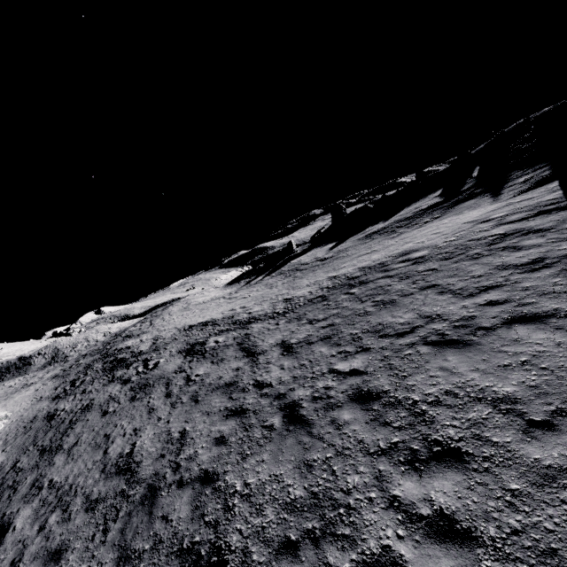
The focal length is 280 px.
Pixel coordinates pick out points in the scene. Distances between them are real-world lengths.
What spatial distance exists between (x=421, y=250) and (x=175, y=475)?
590 inches

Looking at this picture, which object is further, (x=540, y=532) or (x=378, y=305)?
(x=378, y=305)

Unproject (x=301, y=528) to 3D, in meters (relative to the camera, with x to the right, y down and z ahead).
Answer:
(0.29, 3.88, 4.49)

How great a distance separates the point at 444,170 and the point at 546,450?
48653 mm

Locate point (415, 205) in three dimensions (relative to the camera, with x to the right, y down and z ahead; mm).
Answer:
(16474, -9707, 35500)

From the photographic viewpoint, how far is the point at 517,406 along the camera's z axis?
457cm

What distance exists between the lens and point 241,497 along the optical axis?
5.66 metres

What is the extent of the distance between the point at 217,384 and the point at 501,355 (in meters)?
9.31

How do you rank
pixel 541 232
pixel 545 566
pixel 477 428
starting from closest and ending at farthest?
pixel 545 566 < pixel 477 428 < pixel 541 232

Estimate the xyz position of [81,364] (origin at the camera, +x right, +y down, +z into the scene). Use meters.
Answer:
(-19.19, 7.68, 26.88)

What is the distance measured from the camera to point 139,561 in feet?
18.0

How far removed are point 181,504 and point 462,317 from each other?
8211 mm

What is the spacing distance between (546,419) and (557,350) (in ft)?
5.64

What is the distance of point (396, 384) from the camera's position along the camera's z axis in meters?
6.44

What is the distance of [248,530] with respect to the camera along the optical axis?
16.1 feet

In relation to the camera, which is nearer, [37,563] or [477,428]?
[477,428]

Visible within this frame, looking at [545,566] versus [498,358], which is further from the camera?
[498,358]

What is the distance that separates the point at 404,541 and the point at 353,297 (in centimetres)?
1036

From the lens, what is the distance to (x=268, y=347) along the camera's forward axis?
1254cm

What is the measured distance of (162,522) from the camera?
6117 mm

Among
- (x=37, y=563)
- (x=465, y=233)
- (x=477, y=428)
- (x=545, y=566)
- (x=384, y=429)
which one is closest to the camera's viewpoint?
(x=545, y=566)

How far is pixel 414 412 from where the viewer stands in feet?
18.0

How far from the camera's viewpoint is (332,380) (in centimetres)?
782
